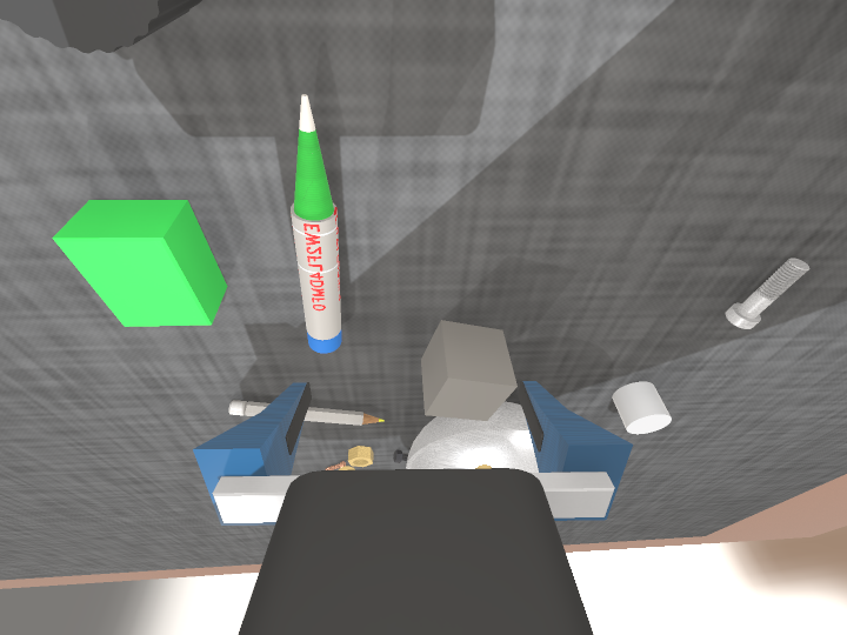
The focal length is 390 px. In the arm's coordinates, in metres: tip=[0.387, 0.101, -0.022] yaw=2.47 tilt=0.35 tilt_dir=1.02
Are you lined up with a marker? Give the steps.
Marker: pixel (317, 240)
Going straight down, the gripper lands at: (411, 307)
Error right in the picture ≈ -0.030 m
Error up in the picture ≈ 0.048 m
Picture right, in the arm's axes = (cos(yaw), sin(yaw)) = (cos(2.47), sin(2.47)) = (-0.783, 0.622)
Picture up, in the arm's axes = (-sin(yaw), cos(yaw)) = (-0.622, -0.783)
Move = error right × picture right + error up × picture up = -0.030 × (-0.783, 0.622) + 0.048 × (-0.622, -0.783) = (-0.006, -0.056) m
New position = tip + move = (0.387, 0.101) + (-0.006, -0.056) = (0.381, 0.045) m
Length of the move = √((-0.006)² + (-0.056)²) = 0.056 m
Lined up (within 0.02 m)? 0.056 ≥ 0.02, so no
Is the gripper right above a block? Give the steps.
Block: pixel (466, 372)
Going straight down, the gripper lands at: (411, 307)
Error right in the picture ≈ 0.022 m
Error up in the picture ≈ -0.012 m
Picture right, in the arm's axes = (cos(yaw), sin(yaw)) = (cos(2.47), sin(2.47)) = (-0.783, 0.622)
Picture up, in the arm's axes = (-sin(yaw), cos(yaw)) = (-0.622, -0.783)
Move = error right × picture right + error up × picture up = 0.022 × (-0.783, 0.622) + (-0.012) × (-0.622, -0.783) = (-0.010, 0.023) m
New position = tip + move = (0.387, 0.101) + (-0.010, 0.023) = (0.377, 0.124) m
Length of the move = √((-0.010)² + 0.023²) = 0.025 m
Lined up (within 0.02 m)? 0.025 ≥ 0.02, so no
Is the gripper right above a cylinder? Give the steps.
Cylinder: pixel (641, 408)
Going straight down, the gripper lands at: (411, 307)
Error right in the picture ≈ 0.131 m
Error up in the picture ≈ -0.073 m
Picture right, in the arm's axes = (cos(yaw), sin(yaw)) = (cos(2.47), sin(2.47)) = (-0.783, 0.622)
Picture up, in the arm's axes = (-sin(yaw), cos(yaw)) = (-0.622, -0.783)
Move = error right × picture right + error up × picture up = 0.131 × (-0.783, 0.622) + (-0.073) × (-0.622, -0.783) = (-0.057, 0.139) m
New position = tip + move = (0.387, 0.101) + (-0.057, 0.139) = (0.330, 0.240) m
Length of the move = √((-0.057)² + 0.139²) = 0.150 m
Lined up (within 0.02 m)? 0.150 ≥ 0.02, so no
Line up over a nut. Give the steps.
Nut: pixel (360, 456)
Going straight down, the gripper lands at: (411, 307)
Error right in the picture ≈ -0.037 m
Error up in the picture ≈ -0.140 m
Picture right, in the arm's axes = (cos(yaw), sin(yaw)) = (cos(2.47), sin(2.47)) = (-0.783, 0.622)
Picture up, in the arm's axes = (-sin(yaw), cos(yaw)) = (-0.622, -0.783)
Move = error right × picture right + error up × picture up = -0.037 × (-0.783, 0.622) + (-0.140) × (-0.622, -0.783) = (0.116, 0.087) m
New position = tip + move = (0.387, 0.101) + (0.116, 0.087) = (0.503, 0.188) m
Length of the move = √(0.116² + 0.087²) = 0.145 m
Lined up before moving (within 0.02 m)? 0.145 ≥ 0.02, so no
